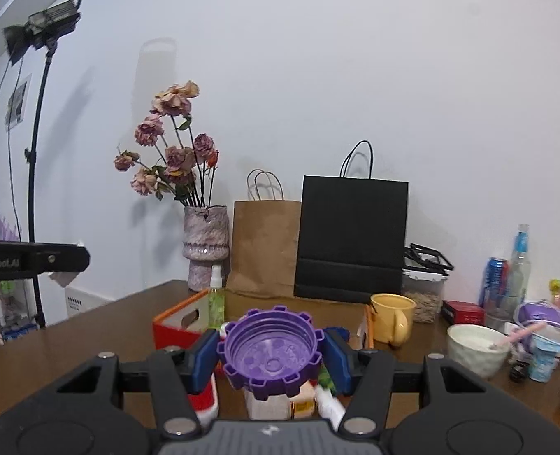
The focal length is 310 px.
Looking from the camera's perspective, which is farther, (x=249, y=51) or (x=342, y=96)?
(x=249, y=51)

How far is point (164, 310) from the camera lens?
67.3 cm

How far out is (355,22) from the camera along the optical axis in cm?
75.7

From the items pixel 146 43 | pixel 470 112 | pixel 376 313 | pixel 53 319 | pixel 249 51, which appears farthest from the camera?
pixel 53 319

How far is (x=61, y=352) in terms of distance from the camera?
0.405 m

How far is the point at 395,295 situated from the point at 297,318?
1.835ft

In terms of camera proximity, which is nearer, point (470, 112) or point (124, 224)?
point (470, 112)

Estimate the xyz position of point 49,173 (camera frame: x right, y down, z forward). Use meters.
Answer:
(-1.184, -0.323, 1.251)

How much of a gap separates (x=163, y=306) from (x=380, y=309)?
1.653 ft

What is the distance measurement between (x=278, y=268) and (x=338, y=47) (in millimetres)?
663

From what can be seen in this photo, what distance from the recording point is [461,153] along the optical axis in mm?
696

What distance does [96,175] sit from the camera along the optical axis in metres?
1.118

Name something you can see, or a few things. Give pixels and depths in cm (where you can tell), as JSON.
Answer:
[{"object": "desk", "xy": [106, 337], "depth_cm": 49.4}, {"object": "purple cap", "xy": [271, 348], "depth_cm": 13.0}, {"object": "red bin", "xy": [176, 325]}]

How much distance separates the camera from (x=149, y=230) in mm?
1033

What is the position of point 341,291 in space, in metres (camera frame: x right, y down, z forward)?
(0.147, 0.149, 0.706)

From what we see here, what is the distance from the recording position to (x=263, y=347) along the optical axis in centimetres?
13.1

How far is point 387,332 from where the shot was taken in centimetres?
54.4

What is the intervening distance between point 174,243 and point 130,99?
618 millimetres
